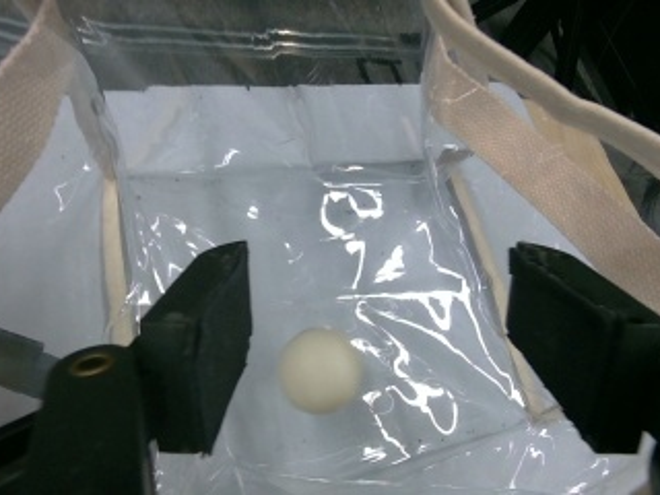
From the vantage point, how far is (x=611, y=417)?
0.070 metres

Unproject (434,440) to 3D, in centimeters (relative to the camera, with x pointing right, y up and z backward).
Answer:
(6.3, -11.6, -26.7)

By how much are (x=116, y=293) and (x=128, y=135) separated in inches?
4.30

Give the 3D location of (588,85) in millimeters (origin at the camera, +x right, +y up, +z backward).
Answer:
(790, 494, -1333)

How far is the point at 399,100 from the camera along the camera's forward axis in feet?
1.179

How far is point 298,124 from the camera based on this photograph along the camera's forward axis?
330mm

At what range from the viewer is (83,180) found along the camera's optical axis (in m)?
0.282

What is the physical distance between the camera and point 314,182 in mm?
316

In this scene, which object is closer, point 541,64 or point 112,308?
point 112,308

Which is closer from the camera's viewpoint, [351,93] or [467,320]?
[467,320]

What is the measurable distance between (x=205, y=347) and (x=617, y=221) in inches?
6.75

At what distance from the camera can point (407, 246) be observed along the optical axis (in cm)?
31.3

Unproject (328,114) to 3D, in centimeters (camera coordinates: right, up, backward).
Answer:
(0.0, 10.1, -33.9)

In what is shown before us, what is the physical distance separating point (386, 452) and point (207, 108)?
0.255 m

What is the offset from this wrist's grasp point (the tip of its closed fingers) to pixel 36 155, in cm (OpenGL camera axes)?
(-10.1, 3.4, -2.5)

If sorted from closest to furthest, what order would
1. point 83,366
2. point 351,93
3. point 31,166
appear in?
point 83,366 → point 31,166 → point 351,93

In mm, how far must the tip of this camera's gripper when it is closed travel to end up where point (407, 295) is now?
192

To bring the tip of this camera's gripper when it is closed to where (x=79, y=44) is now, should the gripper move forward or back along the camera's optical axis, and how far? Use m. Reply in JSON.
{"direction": "forward", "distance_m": 0.034}

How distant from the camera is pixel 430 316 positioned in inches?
11.67

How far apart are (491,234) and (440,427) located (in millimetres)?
144

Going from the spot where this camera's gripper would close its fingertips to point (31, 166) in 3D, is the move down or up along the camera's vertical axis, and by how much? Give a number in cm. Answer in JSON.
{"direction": "up", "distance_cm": 3.1}

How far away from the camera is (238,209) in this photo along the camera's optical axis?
0.296m

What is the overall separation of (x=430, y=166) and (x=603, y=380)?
27.6cm

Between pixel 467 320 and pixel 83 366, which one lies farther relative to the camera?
pixel 467 320

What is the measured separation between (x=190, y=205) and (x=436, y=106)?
168 mm

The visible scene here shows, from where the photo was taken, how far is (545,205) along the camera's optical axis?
198 mm

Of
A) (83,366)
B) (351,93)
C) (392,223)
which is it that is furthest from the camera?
(351,93)
